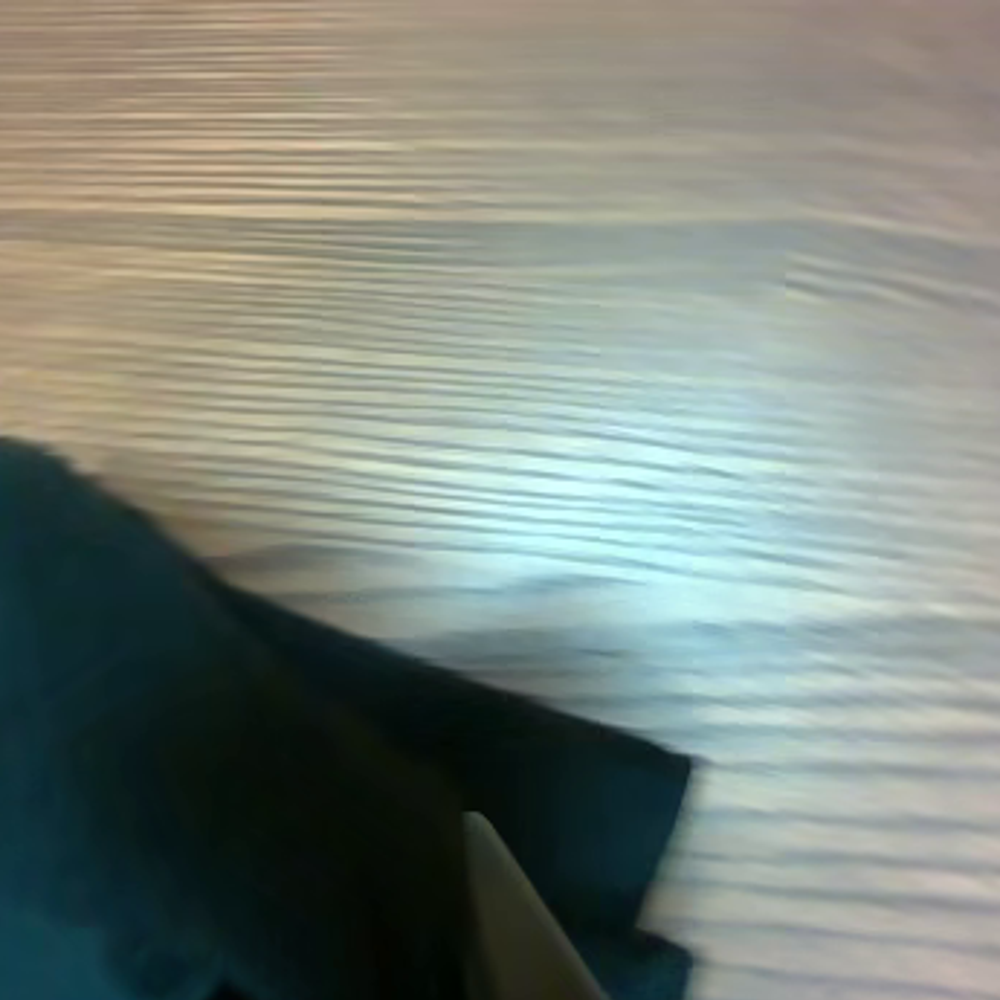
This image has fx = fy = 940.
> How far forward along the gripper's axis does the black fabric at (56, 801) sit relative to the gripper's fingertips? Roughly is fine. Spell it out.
seven centimetres
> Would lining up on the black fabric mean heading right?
no
